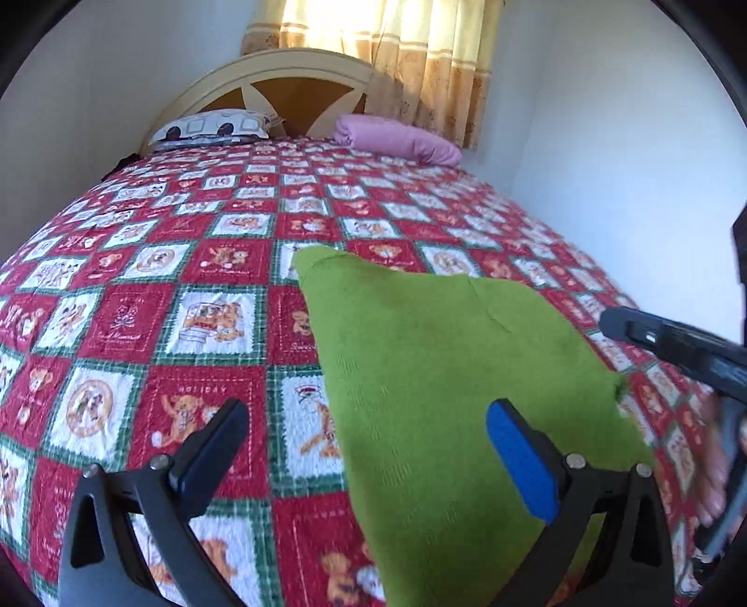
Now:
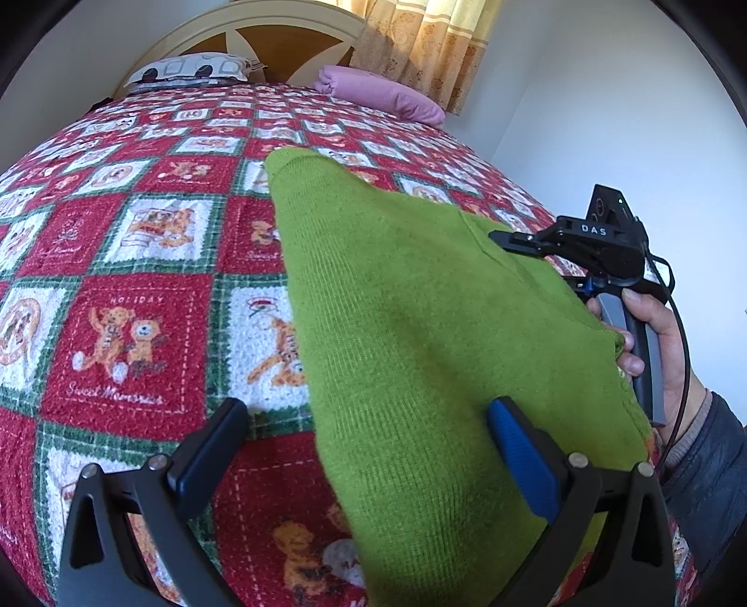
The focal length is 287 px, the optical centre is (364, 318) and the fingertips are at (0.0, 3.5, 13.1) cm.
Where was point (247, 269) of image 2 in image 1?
[293, 360]
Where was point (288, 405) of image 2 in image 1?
[333, 472]
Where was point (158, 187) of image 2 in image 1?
[203, 278]
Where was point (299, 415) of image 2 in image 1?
[342, 479]
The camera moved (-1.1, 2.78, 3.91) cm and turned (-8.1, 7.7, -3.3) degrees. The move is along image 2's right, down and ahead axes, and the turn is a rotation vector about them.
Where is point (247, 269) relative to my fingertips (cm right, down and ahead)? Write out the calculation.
Match in image 1: (293, 360)
Lens distortion: too large to triangulate
Estimated depth: about 15.8 cm
Right of the camera: about -6.9 cm
Down from the camera: about -2.9 cm
Offset = (right, down, depth) - fingertips = (-6.9, -2.9, 15.8) - (0.0, 3.5, 13.1) = (-6.9, -6.4, 2.7) cm
Between the fingers? no
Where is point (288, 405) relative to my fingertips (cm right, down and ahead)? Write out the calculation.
Match in image 1: (333, 472)
Lens distortion: too large to triangulate
Estimated depth: about 11.4 cm
Right of the camera: about -3.2 cm
Down from the camera: about 3.7 cm
Offset = (right, down, depth) - fingertips = (-3.2, 3.7, 11.4) - (0.0, 3.5, 13.1) = (-3.2, 0.2, -1.7) cm
Between the fingers? maybe
